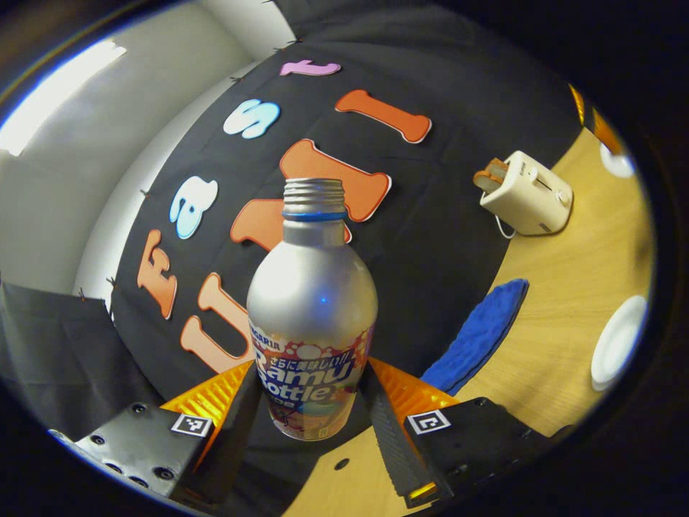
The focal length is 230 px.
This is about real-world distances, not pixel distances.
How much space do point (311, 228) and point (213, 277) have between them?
61.5 centimetres

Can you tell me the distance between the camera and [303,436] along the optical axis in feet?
0.386

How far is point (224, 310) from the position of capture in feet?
1.862

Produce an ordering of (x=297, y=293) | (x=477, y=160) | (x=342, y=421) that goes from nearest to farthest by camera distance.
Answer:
1. (x=297, y=293)
2. (x=342, y=421)
3. (x=477, y=160)

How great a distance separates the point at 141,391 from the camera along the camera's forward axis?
17.93 inches

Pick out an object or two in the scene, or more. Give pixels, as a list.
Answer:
- uncapped silver aluminium water bottle (312, 315)

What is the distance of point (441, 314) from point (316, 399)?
0.499 meters

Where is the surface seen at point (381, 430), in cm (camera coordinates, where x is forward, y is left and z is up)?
(8.0, -2.3, -9.3)

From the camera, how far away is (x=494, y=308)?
1.335 feet

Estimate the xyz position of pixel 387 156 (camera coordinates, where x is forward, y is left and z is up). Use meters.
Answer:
(0.573, -0.131, 0.318)

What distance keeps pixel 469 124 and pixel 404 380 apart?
2.368 ft

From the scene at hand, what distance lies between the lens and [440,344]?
0.510 m

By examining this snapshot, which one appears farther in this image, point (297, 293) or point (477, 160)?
point (477, 160)

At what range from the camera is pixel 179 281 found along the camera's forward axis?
0.612m

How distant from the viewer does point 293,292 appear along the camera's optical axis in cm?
8.9

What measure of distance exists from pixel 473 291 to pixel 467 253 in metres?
0.112

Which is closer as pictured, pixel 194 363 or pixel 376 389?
pixel 376 389

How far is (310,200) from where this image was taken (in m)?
0.092
